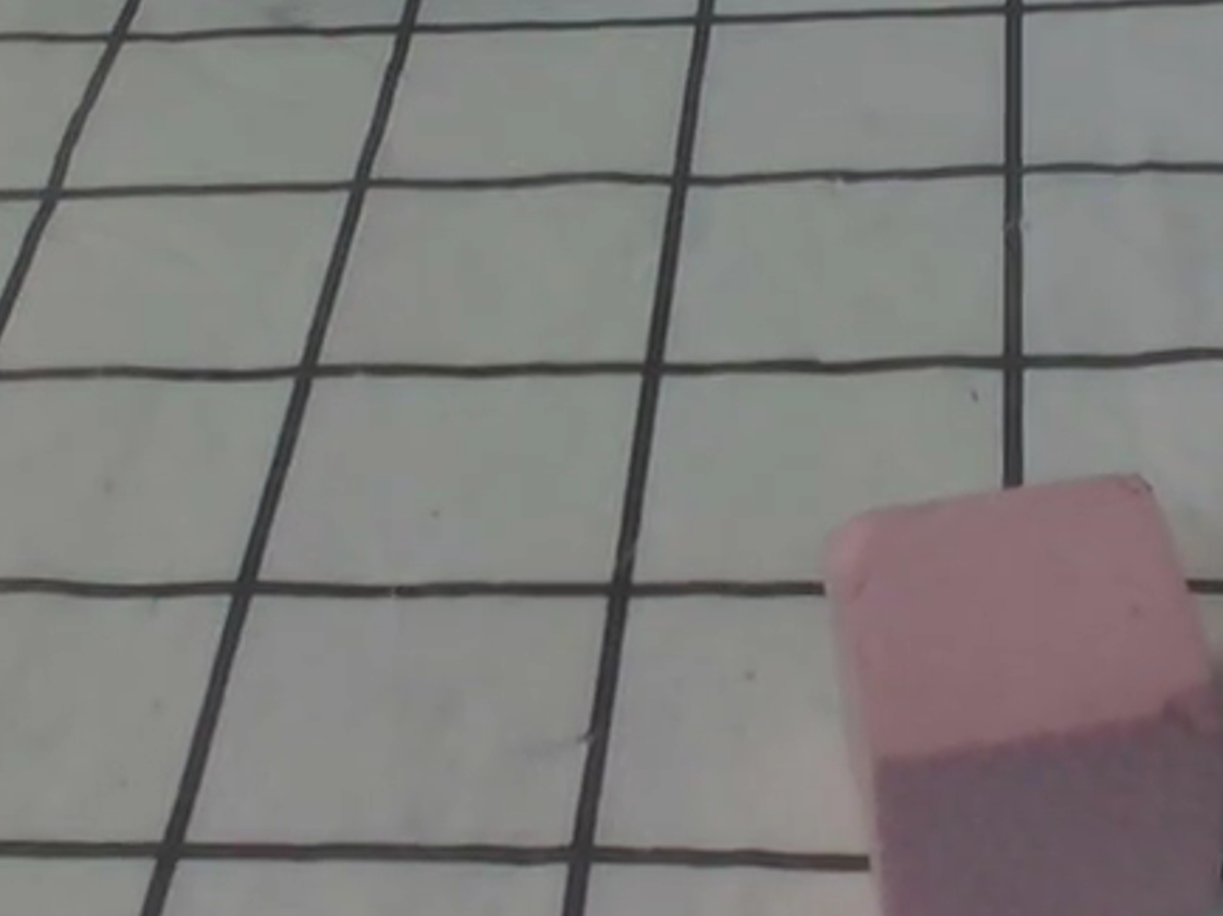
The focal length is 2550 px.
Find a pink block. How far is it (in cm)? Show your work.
Location: (1013, 610)
Edge pixels: (855, 746), (1214, 686)
Apparent size = √((1214 − 855)² + (746 − 686)²) = 364 px
Real size ≈ 3.5 cm
Depth = focal length × real size ÷ apparent size = 2550 × 3.5 ÷ 364 = 24.5 cm
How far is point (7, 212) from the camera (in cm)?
38.8
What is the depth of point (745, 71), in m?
0.389
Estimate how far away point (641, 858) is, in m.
0.286
